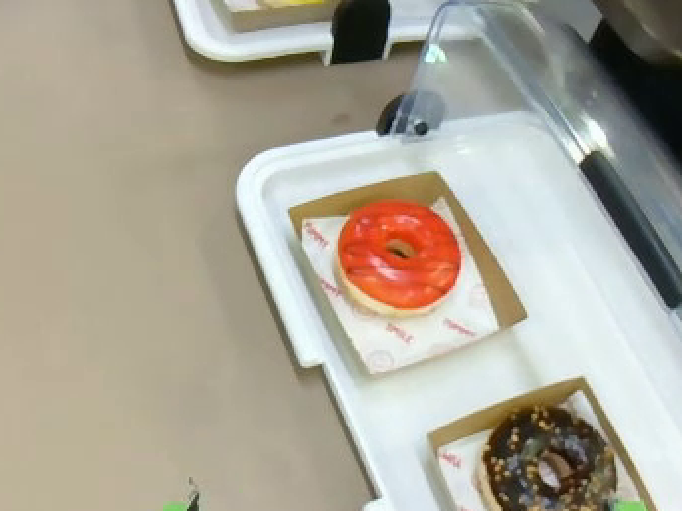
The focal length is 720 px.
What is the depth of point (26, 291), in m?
0.47
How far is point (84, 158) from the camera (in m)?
0.53
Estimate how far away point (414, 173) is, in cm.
54.9
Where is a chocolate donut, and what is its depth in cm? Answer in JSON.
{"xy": [547, 472], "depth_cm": 44.9}
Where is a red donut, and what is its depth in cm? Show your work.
Location: (396, 247)
Opposite edges: (339, 258), (460, 258)
Size in pixels = 460 - 339 = 121 px
Actual size ~ 8.7 cm
Depth = focal length * actual size / size in pixels = 720 * 8.7 / 121 = 51.8 cm
